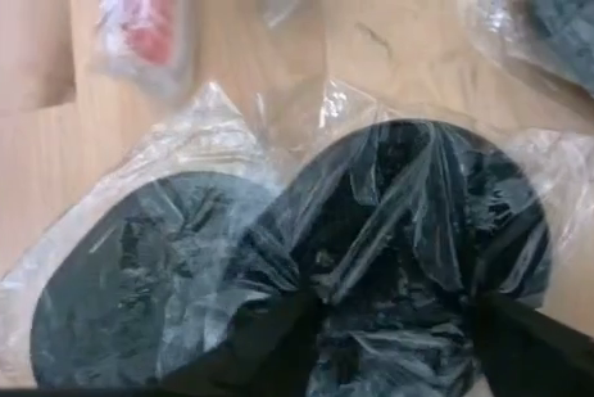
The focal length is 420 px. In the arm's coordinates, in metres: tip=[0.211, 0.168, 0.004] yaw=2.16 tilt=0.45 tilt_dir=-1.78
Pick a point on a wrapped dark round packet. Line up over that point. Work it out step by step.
Wrapped dark round packet: pixel (388, 278)
Going straight down, the gripper lands at: (393, 303)
Offset right in the picture ≈ -0.001 m
Offset up in the picture ≈ 0.007 m
Picture right, in the arm's axes = (cos(yaw), sin(yaw)) = (cos(2.16), sin(2.16)) = (-0.556, 0.831)
Picture up, in the arm's axes = (-sin(yaw), cos(yaw)) = (-0.831, -0.556)
Move = offset right × picture right + offset up × picture up = -0.001 × (-0.556, 0.831) + 0.007 × (-0.831, -0.556) = (-0.005, -0.005) m
Target = tip + move = (0.211, 0.168) + (-0.005, -0.005) = (0.206, 0.163) m
Distance to move = √((-0.005)² + (-0.005)²) = 0.007 m
Lined up before the move (within 0.02 m)? 0.007 < 0.02, so yes
